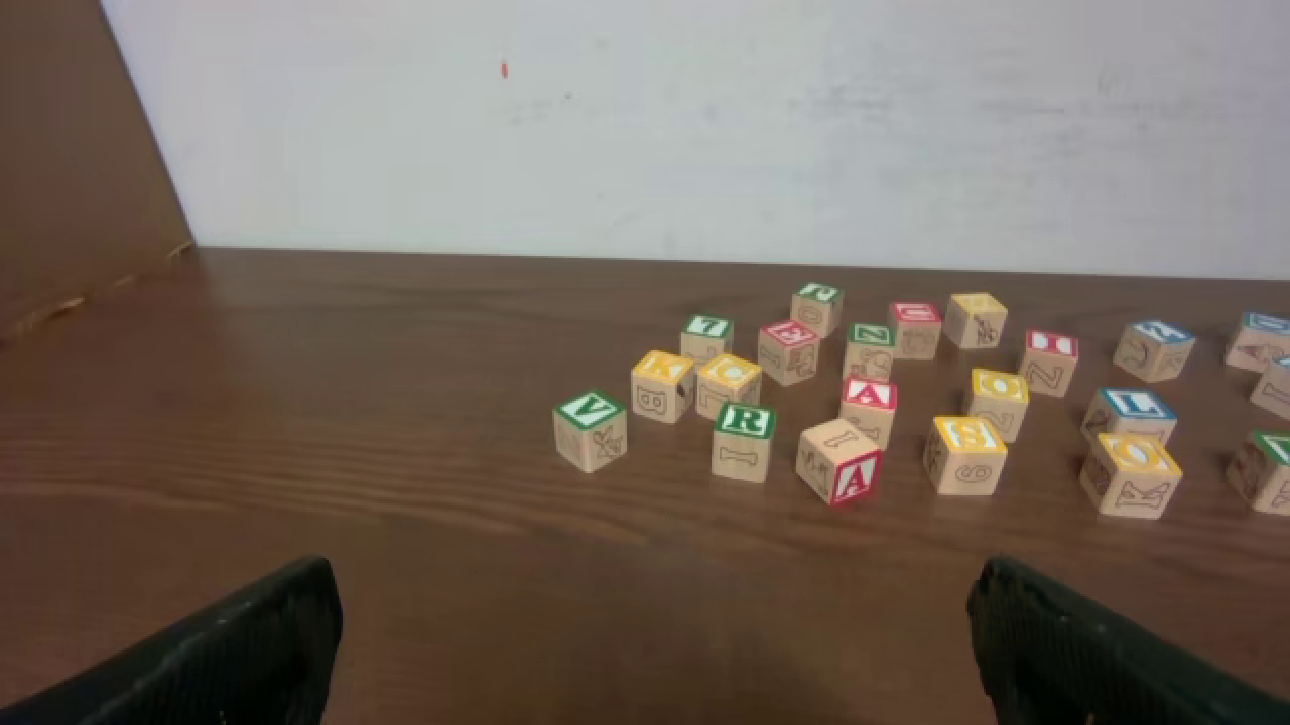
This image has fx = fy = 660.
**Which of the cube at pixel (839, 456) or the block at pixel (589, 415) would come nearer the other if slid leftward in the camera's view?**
the cube

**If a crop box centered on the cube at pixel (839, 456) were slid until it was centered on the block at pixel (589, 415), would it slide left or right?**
left

